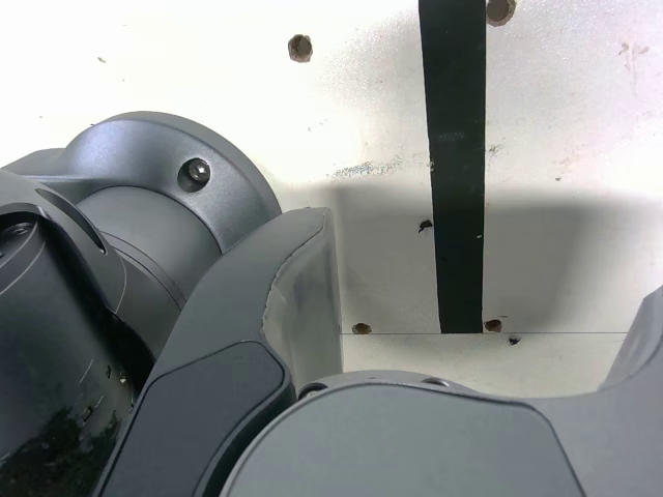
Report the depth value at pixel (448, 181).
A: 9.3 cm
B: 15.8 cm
B: 15.8 cm
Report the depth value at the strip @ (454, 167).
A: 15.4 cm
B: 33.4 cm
A: 15.4 cm
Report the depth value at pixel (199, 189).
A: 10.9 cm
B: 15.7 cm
B: 15.7 cm
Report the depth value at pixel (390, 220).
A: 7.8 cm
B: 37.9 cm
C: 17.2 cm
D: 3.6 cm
C: 17.2 cm
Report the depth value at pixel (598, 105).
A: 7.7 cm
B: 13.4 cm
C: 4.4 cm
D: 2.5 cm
B: 13.4 cm
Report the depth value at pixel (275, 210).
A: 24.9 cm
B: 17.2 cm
B: 17.2 cm
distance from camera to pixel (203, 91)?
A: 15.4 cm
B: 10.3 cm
A: 15.4 cm
